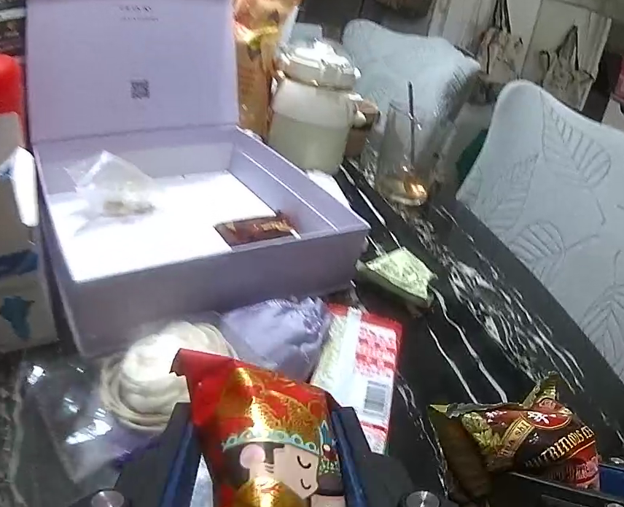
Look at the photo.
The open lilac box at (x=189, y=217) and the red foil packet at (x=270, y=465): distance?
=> about 343 millimetres
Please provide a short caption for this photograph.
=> Assorted packets and an open gift box lie on a dark marbled table.
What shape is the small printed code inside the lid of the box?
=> The printed code is square.
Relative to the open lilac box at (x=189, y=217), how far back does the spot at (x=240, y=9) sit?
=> about 85 millimetres
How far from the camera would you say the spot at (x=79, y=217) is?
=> about 362 millimetres
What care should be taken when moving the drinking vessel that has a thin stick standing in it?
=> Keep it upright and grip gently.
